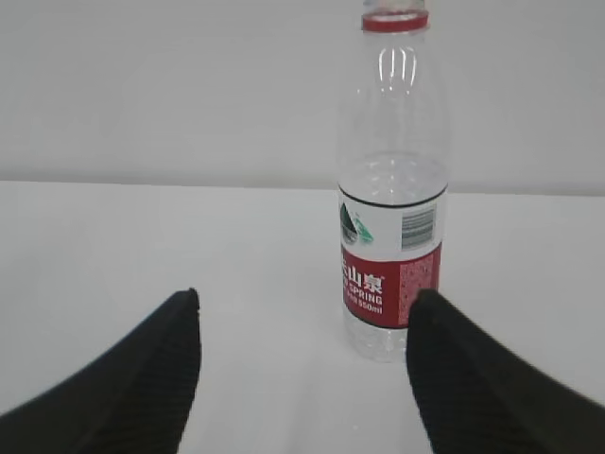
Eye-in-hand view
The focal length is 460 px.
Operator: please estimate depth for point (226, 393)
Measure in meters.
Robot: Approximately 0.300m.
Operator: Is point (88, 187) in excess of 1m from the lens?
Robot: no
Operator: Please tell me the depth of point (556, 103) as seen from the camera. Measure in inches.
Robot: The depth is 17.4in.
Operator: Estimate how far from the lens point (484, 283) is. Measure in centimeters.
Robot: Roughly 36.9cm from the viewpoint.
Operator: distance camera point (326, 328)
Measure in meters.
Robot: Roughly 0.341m from the viewpoint.
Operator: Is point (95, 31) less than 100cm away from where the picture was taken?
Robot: yes
